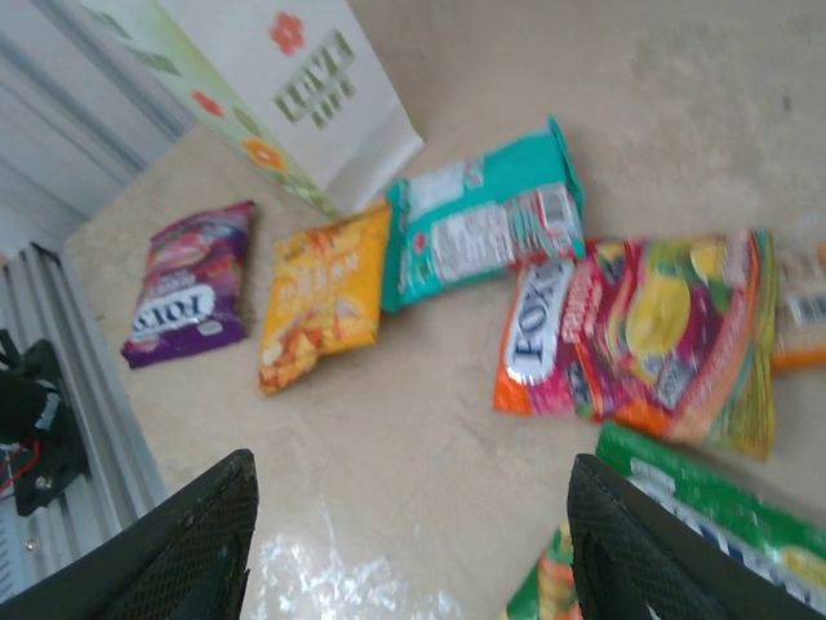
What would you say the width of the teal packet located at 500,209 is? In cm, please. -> 14.9 cm
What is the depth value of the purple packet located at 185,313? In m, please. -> 0.458 m
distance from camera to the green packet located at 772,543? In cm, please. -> 23.7 cm
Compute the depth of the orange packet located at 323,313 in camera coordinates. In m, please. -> 0.387 m
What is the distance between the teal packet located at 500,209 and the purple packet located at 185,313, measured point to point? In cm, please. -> 29.3 cm
